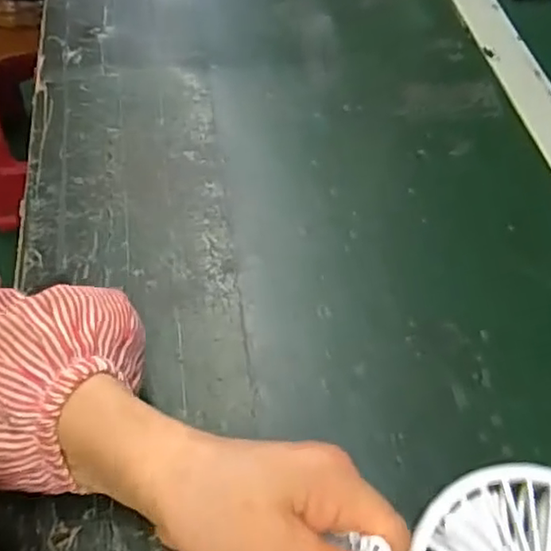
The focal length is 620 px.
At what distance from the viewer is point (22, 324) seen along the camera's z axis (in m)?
0.281

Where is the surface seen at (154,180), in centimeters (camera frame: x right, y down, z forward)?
(-9.2, -7.3, 46.4)

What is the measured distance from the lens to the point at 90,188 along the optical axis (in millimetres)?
461

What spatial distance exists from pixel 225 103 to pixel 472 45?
24.1cm

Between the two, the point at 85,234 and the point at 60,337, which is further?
the point at 85,234

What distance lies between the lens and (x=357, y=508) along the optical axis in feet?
0.800

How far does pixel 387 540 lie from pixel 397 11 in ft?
1.598

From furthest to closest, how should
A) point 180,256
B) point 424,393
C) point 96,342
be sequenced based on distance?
point 180,256 → point 424,393 → point 96,342

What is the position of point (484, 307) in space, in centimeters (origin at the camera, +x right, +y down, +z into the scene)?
(13.6, 2.0, 40.5)

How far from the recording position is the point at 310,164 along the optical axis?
470mm

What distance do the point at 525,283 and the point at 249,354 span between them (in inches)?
7.57

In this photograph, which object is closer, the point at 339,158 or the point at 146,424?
the point at 146,424

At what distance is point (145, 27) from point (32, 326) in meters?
0.395

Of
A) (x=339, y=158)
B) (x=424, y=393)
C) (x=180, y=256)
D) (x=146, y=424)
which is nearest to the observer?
(x=146, y=424)

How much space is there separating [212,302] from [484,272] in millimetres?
185

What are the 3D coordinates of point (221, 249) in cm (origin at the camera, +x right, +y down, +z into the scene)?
(-3.8, -1.9, 42.9)

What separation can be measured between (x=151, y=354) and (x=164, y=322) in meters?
0.023

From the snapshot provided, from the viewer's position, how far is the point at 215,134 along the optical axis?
49.0 cm

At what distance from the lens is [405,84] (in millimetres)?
516

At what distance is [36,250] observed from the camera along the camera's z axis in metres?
0.430

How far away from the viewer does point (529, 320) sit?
1.322 ft

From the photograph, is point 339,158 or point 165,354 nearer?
point 165,354

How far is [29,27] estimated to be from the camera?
3.221ft
